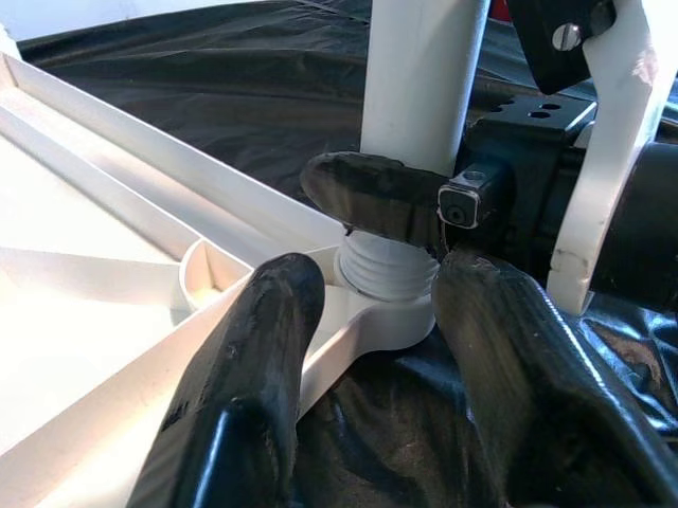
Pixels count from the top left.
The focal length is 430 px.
Give me the depth of the surface at x=24, y=157.
1: 11.6 inches
2: 6.6 inches
-> 1
Can you tell if the surface at x=283, y=266 is more than 6 inches away from the camera?
1: Yes
2: No
-> 2
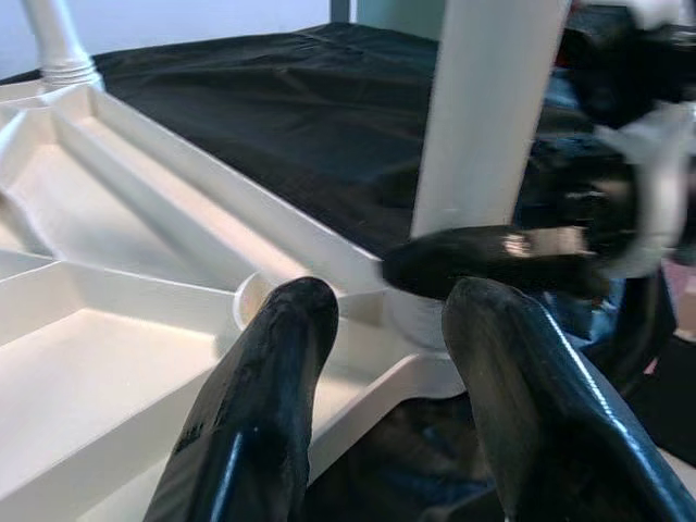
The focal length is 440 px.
Give me the depth of the surface at x=257, y=394.
1: 2.4 inches
2: 1.3 inches
3: 0.7 inches
-> 1
Can you tell if the surface at x=519, y=326 is more than 1.6 inches away from the camera?
1: Yes
2: No
-> 1
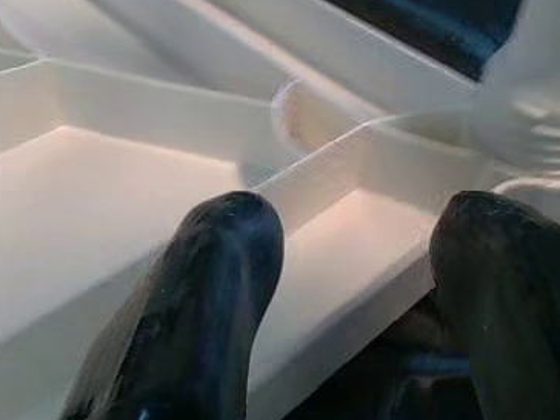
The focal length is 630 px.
Give me the depth of the surface at x=476, y=248.
1: 2.2 inches
2: 3.3 inches
-> 2
Can you tell if the surface at x=177, y=283 is more than 4 inches away from the camera?
1: No
2: Yes
-> 1
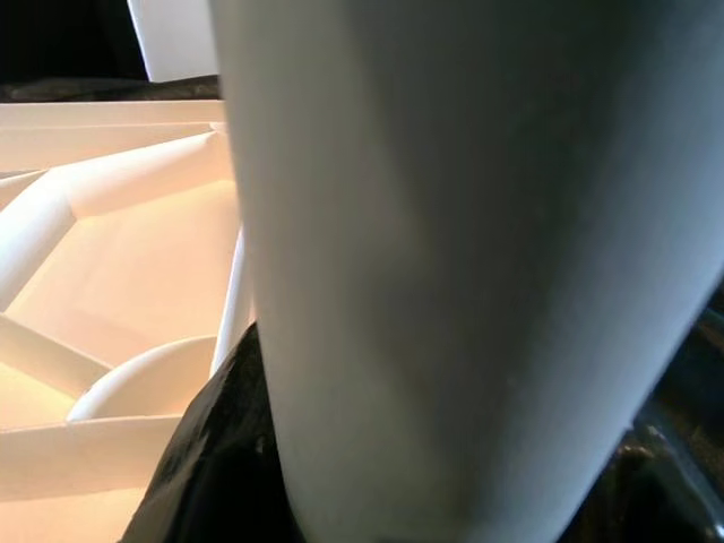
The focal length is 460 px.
Give me the depth of the surface at x=589, y=179.
1: 3.7 inches
2: 0.4 inches
3: 1.7 inches
4: 0.8 inches
-> 3
Can you tell if the surface at x=241, y=376 is more than 6.6 inches away from the camera?
1: No
2: Yes
-> 1
